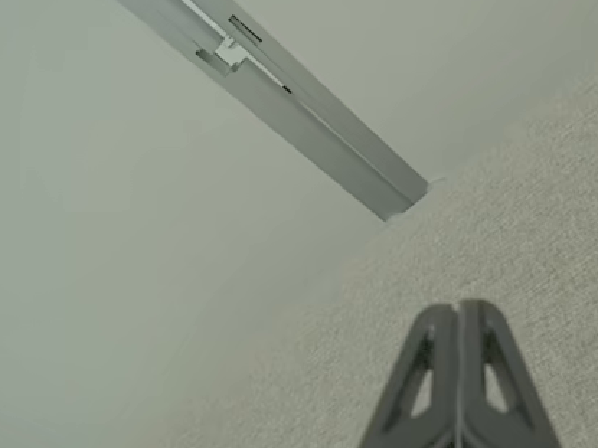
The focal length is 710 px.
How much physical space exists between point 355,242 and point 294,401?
0.460 meters

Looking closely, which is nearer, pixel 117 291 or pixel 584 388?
pixel 584 388

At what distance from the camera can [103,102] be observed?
0.799m

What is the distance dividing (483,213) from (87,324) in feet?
2.377

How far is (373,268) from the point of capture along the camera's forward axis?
436 mm

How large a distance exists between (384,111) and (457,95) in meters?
0.079

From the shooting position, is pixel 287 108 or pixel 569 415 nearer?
pixel 569 415

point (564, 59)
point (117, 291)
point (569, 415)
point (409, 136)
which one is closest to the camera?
point (569, 415)

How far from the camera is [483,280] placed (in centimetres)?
31.9

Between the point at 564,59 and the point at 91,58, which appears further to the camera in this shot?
the point at 91,58

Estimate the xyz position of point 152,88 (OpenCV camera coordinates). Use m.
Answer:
(-0.147, -0.139, 0.783)

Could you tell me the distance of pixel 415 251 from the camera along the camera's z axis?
0.402 m

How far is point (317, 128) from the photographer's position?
0.775m

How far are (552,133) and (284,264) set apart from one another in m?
0.543

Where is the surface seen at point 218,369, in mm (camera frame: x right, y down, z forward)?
(-59, 111, 552)

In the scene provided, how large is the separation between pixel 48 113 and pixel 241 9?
24.7 cm

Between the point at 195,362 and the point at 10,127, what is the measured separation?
36.8 cm

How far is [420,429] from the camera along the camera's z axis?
0.078 metres

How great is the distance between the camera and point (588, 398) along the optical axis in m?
0.220

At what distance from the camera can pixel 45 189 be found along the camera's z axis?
87.0 centimetres

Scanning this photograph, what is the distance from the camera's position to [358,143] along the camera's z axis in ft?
2.550

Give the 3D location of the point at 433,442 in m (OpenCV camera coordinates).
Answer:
(0.015, 0.024, 0.076)

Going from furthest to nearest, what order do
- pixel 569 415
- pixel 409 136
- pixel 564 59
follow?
pixel 409 136 → pixel 564 59 → pixel 569 415
